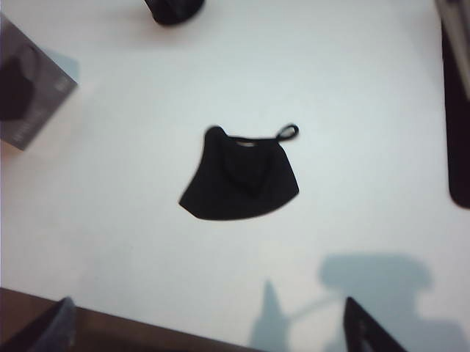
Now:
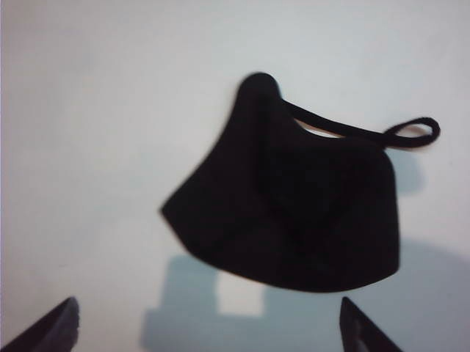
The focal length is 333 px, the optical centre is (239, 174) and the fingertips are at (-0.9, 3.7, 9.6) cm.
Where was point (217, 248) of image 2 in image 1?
[211, 210]
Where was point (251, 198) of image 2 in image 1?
[223, 182]
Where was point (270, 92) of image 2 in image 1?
[220, 133]
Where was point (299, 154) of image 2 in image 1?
[240, 156]
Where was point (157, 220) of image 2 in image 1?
[179, 208]
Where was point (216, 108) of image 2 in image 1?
[196, 148]
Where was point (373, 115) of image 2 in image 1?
[268, 130]
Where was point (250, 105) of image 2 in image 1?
[212, 141]
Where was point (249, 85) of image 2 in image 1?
[209, 133]
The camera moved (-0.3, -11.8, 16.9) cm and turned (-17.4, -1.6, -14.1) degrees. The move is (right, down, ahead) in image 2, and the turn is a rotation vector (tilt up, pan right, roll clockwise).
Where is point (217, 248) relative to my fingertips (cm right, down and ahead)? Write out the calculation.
Match in image 1: (211, 210)
Lens distortion: small
With the camera's turn undone = (211, 210) rotated by (17.4, 1.6, 14.1) degrees = (225, 102)
Parallax in y = 102 - 248 = -146 px
Pixels from centre = 102 - 174 = -72 px
Depth = (focal length * move down - pixels from centre * move ahead) / parallax = (333 * (-11.8) - (-72) * 16.9) / (-146) = (-3929.4 - (-1216.8)) / (-146) = -2712.6 / (-146) = 18.6 cm
Right of the camera = (x - centre x) * depth / focal length = (217 - 239) * 18.6 / 333 = -1.2 cm
Down from the camera = (y - centre y) * depth / focal length = (248 - 174) * 18.6 / 333 = 4.1 cm
Offset = (right, down, depth) - fingertips = (-1.2, 4.1, 18.6) - (-0.9, 3.7, 9.6) = (-0.3, 0.4, 9.0) cm
Between the fingers? no
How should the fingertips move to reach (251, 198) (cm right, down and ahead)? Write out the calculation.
Match in image 1: (223, 182)
Lens distortion: small
With the camera's turn undone = (223, 182) rotated by (17.4, 1.6, 14.1) degrees = (243, 76)
Parallax in y = 76 - 198 = -122 px
Pixels from centre = 76 - 174 = -98 px
Depth = (focal length * move down - pixels from centre * move ahead) / parallax = (333 * (-11.8) - (-98) * 16.9) / (-122) = (-3929.4 - (-1656.2)) / (-122) = -2273.2 / (-122) = 18.6 cm
Right of the camera = (x - centre x) * depth / focal length = (251 - 239) * 18.6 / 333 = 0.7 cm
Down from the camera = (y - centre y) * depth / focal length = (198 - 174) * 18.6 / 333 = 1.3 cm
Offset = (right, down, depth) - fingertips = (0.7, 1.3, 18.6) - (-0.9, 3.7, 9.6) = (1.6, -2.4, 9.0) cm
Between the fingers? no
